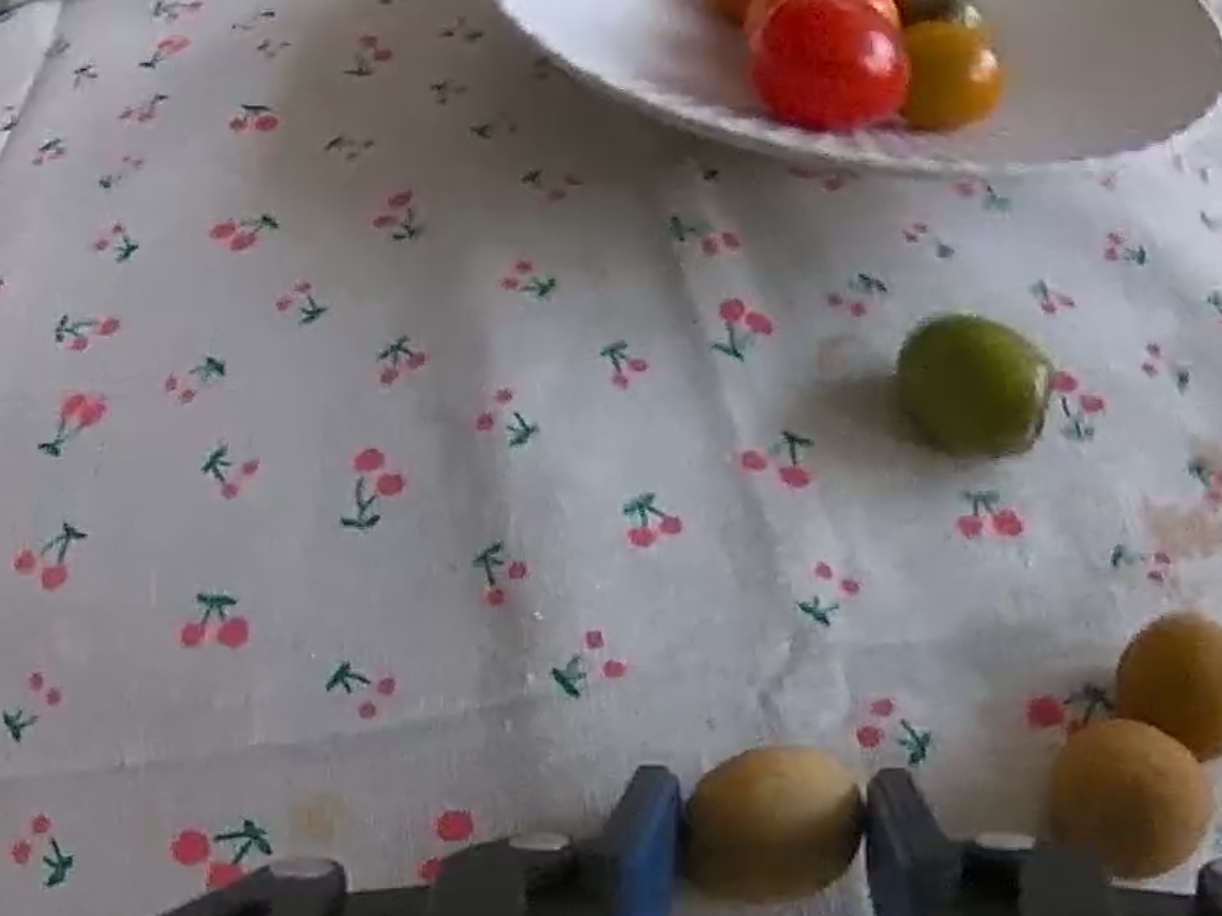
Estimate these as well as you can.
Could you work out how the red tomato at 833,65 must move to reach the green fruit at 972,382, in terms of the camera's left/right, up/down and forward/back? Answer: 26mm to the right, 76mm down and 17mm back
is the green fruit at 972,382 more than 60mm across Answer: No
